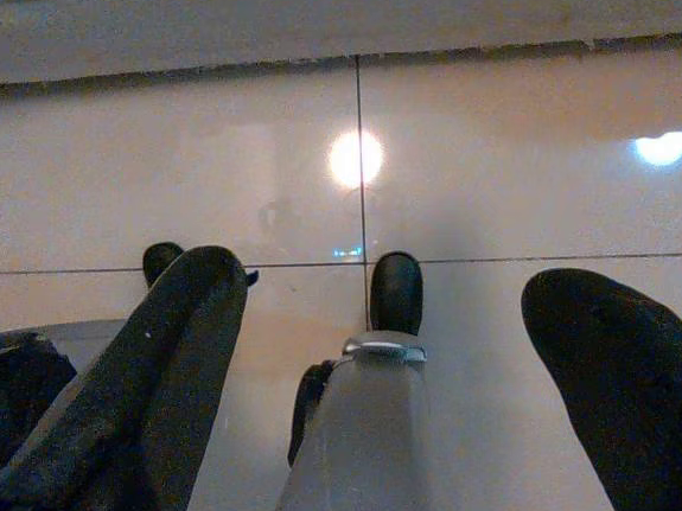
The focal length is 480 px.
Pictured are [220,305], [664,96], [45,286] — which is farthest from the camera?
[45,286]

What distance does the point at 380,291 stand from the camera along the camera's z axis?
63.6 centimetres

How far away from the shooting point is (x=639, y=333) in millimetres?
71

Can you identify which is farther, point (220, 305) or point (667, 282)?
point (667, 282)

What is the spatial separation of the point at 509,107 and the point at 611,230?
0.204 m

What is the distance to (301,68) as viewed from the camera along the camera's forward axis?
2.014 feet

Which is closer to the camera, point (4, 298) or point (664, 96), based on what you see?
point (664, 96)

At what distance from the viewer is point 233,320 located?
0.321ft

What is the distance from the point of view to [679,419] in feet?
0.202

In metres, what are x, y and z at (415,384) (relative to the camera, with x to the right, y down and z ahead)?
(0.043, 0.074, 0.276)

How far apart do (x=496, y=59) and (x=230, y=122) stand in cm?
34.7

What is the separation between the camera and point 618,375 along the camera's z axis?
0.239ft

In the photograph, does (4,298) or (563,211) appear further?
(4,298)

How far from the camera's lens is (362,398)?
0.242 m

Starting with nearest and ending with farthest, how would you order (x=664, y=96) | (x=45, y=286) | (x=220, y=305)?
(x=220, y=305) < (x=664, y=96) < (x=45, y=286)

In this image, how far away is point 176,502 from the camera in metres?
0.072

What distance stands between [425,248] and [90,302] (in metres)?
0.477

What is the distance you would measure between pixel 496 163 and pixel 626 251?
20.3cm

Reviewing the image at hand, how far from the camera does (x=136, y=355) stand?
0.067m

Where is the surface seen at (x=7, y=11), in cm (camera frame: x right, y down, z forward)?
(-26.7, -19.6, 39.1)

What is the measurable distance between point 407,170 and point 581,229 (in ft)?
0.770

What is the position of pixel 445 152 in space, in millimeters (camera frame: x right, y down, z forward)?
(133, -131, 612)
